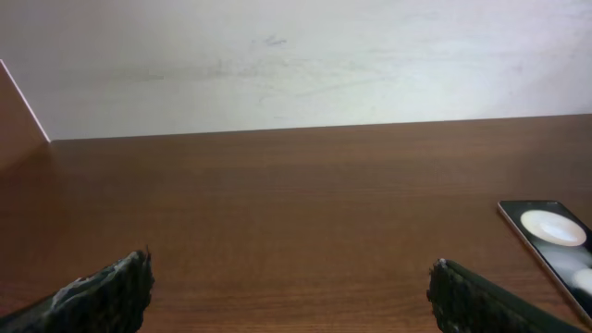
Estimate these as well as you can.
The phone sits 14.3 inches from the gripper's fingertips.
